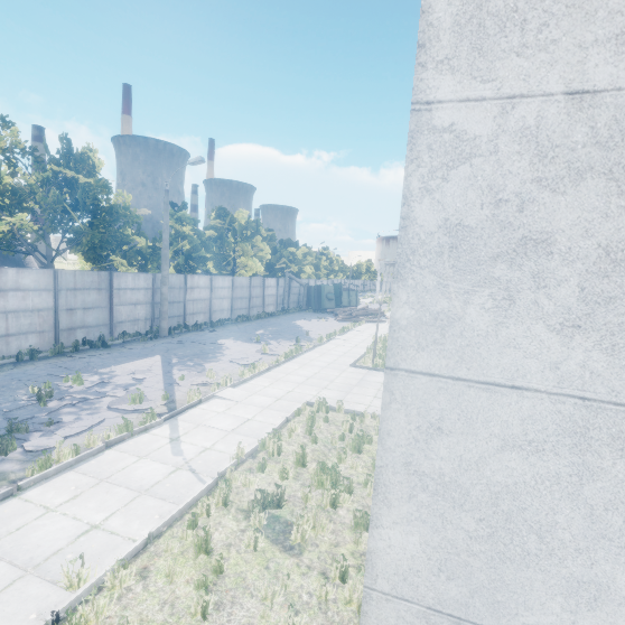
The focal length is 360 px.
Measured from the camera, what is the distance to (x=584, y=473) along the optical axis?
1651 millimetres

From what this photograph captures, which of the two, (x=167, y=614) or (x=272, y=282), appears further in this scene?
(x=272, y=282)

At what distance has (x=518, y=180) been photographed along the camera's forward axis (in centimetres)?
167

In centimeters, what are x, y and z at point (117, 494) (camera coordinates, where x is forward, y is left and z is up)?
(691, 370, -347)

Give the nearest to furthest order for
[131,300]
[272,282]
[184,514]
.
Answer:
[184,514] → [131,300] → [272,282]

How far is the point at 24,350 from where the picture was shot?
623 inches

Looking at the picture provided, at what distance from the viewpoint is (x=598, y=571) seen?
1657mm

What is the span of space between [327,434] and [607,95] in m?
9.61

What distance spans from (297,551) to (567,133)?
6361 millimetres

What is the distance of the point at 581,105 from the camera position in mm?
1560

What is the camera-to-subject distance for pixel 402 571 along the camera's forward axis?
6.57 feet

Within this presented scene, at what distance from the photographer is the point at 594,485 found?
64.6 inches

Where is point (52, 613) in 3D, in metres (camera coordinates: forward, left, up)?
(4.34, 3.10, -3.59)

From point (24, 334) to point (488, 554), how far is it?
765 inches

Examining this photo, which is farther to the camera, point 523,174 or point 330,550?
point 330,550

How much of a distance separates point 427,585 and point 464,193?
2132 mm

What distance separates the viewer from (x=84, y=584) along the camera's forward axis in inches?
192

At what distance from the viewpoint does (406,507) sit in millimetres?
1968

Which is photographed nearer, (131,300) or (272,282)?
(131,300)

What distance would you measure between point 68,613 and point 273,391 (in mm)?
9017

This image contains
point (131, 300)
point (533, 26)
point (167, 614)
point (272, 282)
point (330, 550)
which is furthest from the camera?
point (272, 282)

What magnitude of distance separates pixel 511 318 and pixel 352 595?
4.85 metres

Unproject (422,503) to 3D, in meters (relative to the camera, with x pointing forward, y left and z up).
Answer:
(1.93, -0.61, -1.06)
